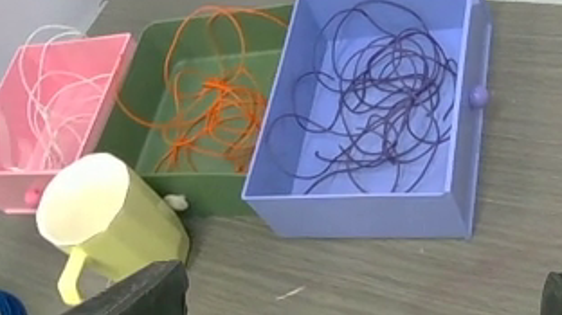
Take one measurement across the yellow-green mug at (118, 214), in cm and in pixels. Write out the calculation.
True size ~ 8.8 cm
Endpoints: (49, 242), (159, 198)
Size in the image = sqrt((159 - 49)**2 + (242 - 198)**2) = 118 px
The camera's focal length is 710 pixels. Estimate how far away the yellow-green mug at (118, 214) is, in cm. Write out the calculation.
Depth = focal length * true size / size in the image = 710 * 8.8 / 118 = 52.9 cm
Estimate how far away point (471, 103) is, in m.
0.559
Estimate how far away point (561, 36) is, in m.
0.616
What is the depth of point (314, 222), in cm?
56.2
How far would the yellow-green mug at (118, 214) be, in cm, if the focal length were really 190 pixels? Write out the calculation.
Depth = focal length * true size / size in the image = 190 * 8.8 / 118 = 14.2 cm
